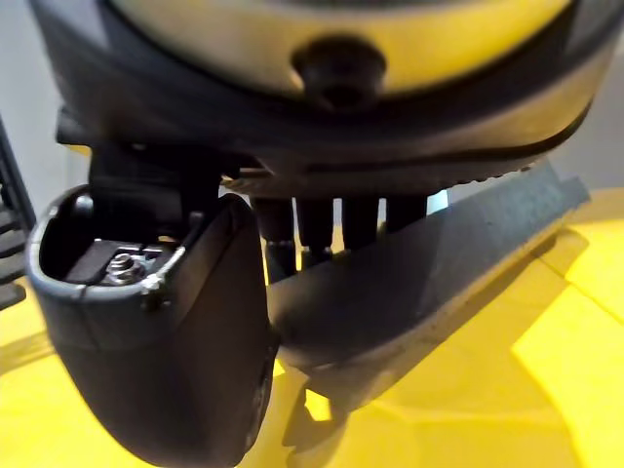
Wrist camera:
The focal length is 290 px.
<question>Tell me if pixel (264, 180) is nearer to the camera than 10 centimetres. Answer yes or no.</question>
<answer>yes</answer>
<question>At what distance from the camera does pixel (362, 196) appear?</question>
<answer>It's about 7.8 centimetres away.</answer>
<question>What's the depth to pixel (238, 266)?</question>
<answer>6.6 centimetres from the camera.</answer>
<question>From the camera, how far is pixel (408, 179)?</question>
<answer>That's 6.8 centimetres.</answer>
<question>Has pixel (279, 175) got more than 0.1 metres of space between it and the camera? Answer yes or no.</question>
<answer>no</answer>
